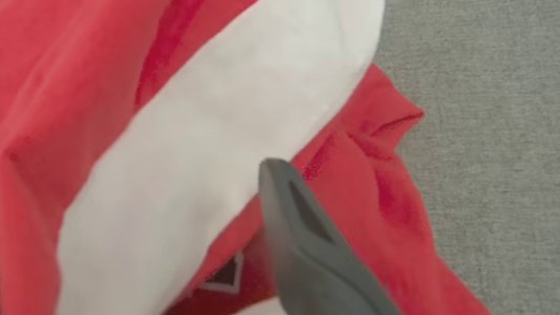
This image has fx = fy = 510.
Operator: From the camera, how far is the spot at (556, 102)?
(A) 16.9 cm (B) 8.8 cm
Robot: A
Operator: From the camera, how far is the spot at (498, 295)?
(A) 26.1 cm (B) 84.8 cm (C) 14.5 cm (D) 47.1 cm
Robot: C
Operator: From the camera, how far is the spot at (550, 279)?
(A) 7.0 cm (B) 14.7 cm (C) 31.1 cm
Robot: B
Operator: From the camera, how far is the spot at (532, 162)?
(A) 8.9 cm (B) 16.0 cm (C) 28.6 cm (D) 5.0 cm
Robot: B
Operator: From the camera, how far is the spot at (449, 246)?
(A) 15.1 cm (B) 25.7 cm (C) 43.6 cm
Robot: A
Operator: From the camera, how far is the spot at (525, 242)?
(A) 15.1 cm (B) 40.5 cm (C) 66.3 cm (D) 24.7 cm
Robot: A
